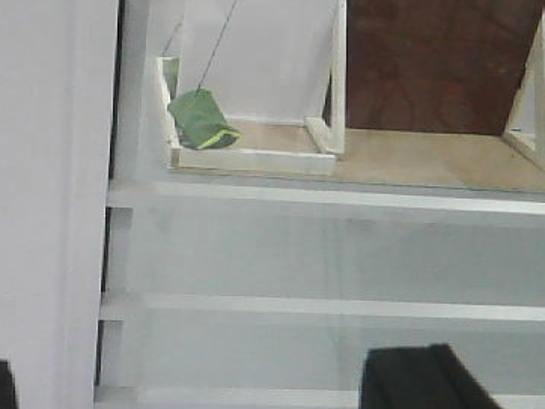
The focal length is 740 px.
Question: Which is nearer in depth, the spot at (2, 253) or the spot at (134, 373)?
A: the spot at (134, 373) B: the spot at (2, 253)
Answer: B

